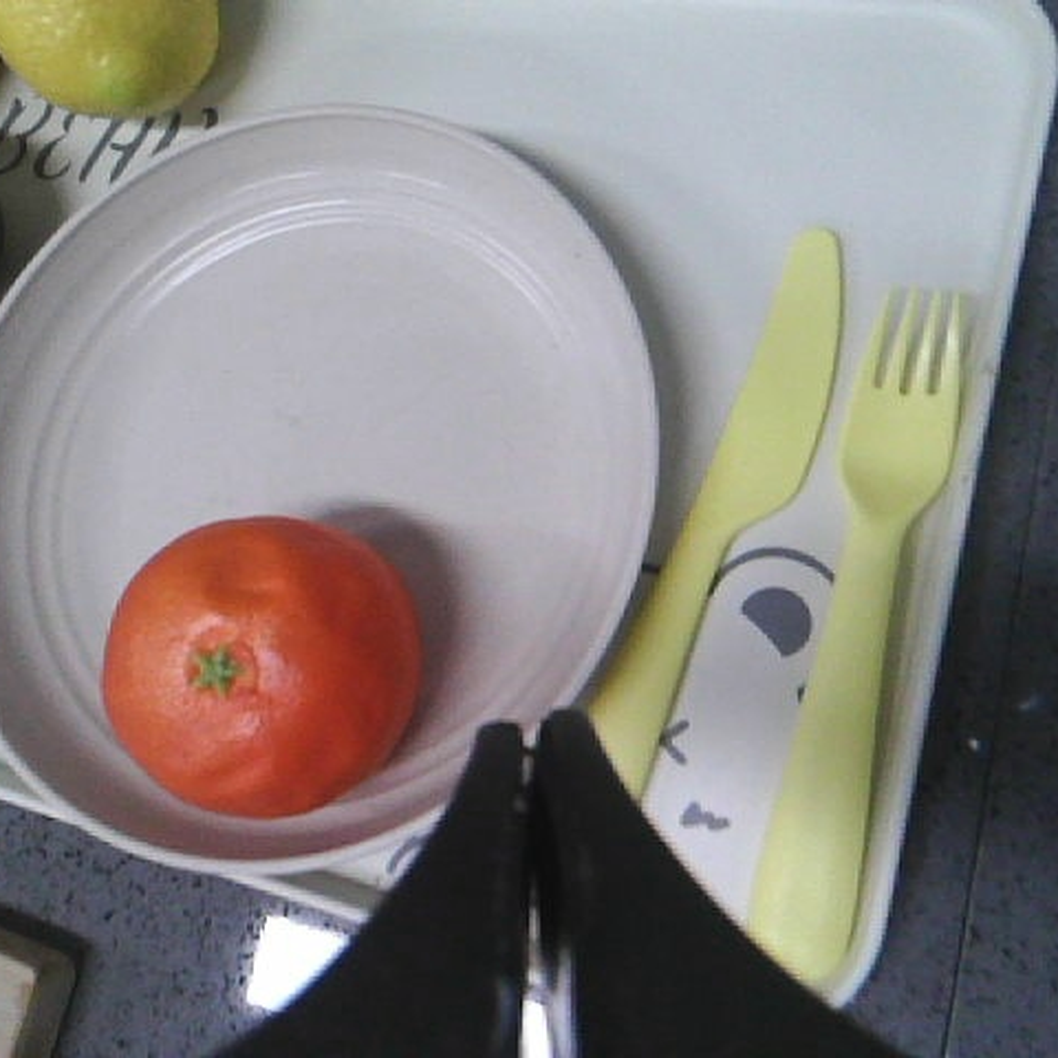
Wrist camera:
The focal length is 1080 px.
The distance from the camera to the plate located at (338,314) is 311 mm.
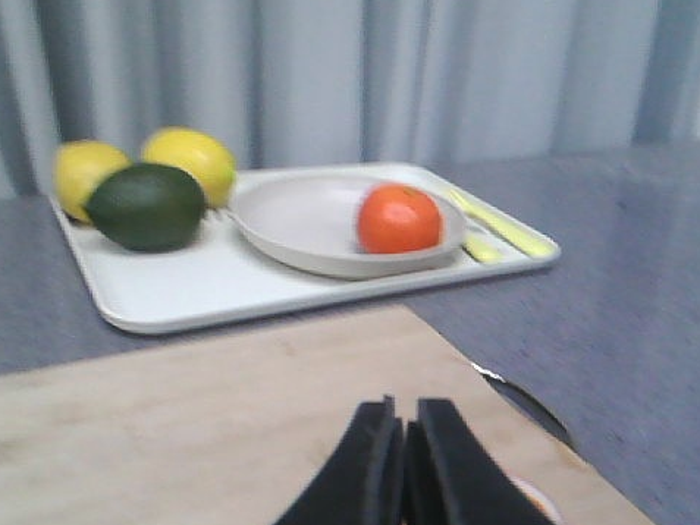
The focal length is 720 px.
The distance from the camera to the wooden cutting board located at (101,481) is 312 mm.
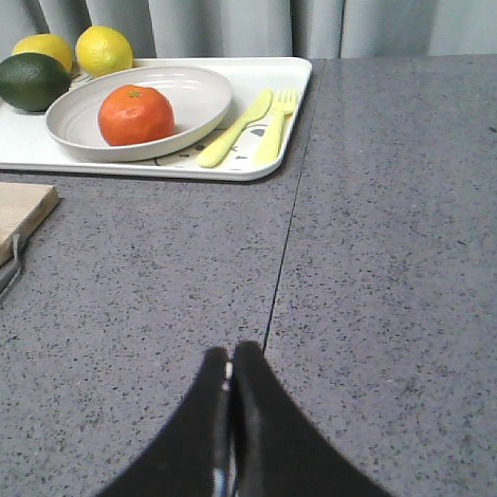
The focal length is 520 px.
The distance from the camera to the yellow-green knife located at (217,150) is 500 mm.
